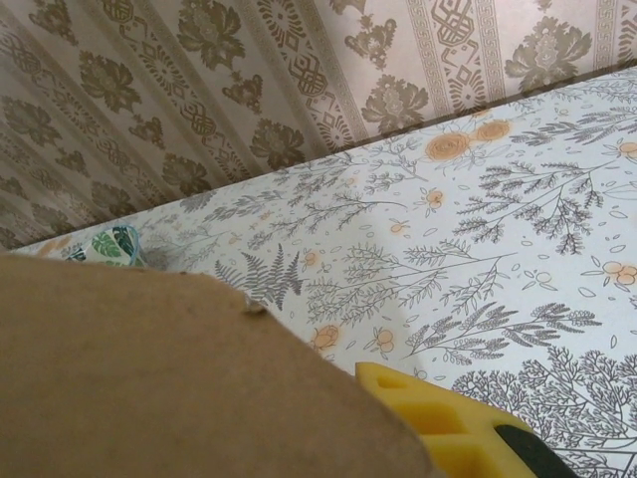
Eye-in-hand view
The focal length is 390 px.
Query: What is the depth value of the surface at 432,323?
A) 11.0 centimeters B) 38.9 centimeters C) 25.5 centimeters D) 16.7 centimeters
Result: C
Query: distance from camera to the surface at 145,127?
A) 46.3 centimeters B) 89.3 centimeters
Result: A
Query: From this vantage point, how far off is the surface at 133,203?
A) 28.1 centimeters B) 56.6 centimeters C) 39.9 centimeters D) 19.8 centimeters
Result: B
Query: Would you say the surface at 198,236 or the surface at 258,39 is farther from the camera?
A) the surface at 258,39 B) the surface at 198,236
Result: B
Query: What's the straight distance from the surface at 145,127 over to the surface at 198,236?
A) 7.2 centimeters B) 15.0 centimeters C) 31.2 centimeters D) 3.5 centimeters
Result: B
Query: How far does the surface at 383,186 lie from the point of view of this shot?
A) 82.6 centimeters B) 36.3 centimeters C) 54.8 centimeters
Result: B
